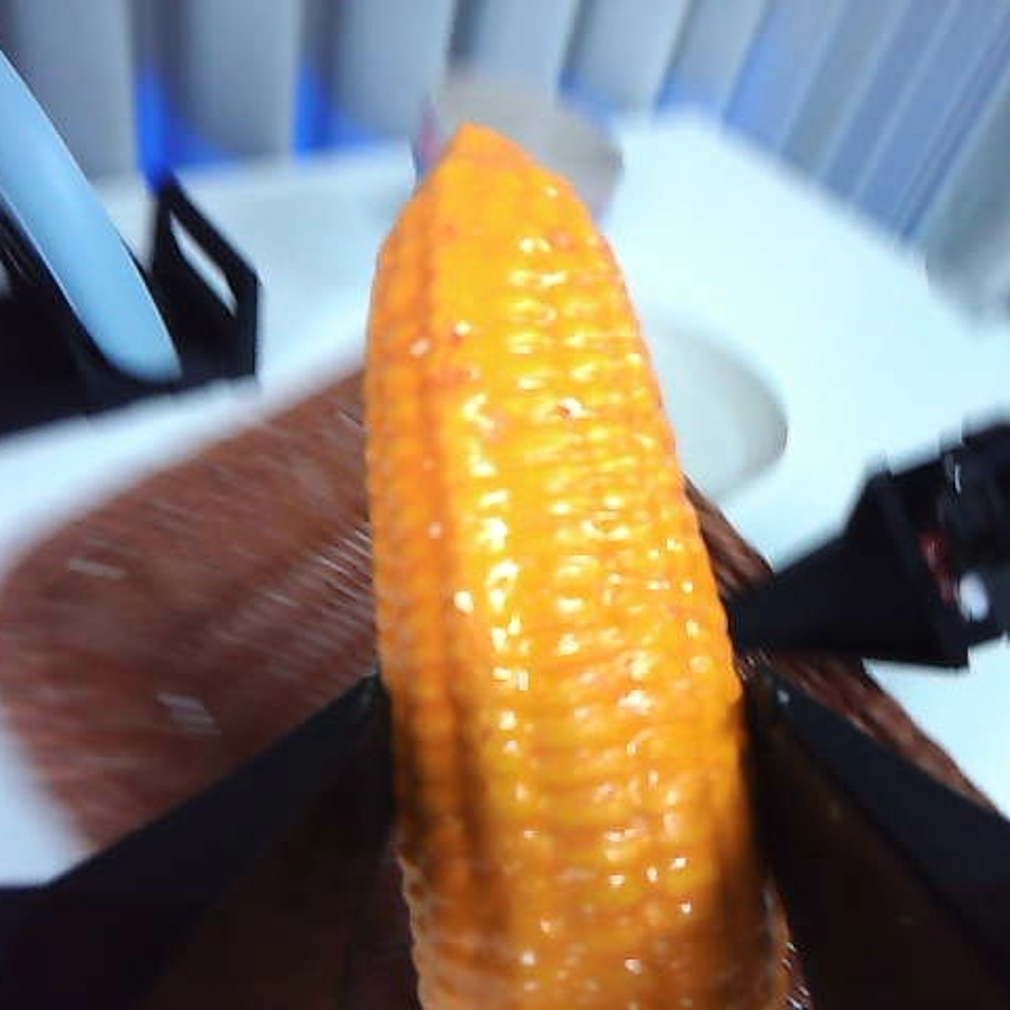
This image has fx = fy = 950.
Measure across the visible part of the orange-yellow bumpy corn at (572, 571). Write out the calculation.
Real span ≈ 4.3 cm
Opposite edges: (378, 597), (708, 554)
Span in pixels = √((708 − 378)² + (597 − 554)²) = 333 px
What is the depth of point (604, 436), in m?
0.118
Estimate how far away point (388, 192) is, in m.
0.803
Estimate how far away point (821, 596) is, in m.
0.292
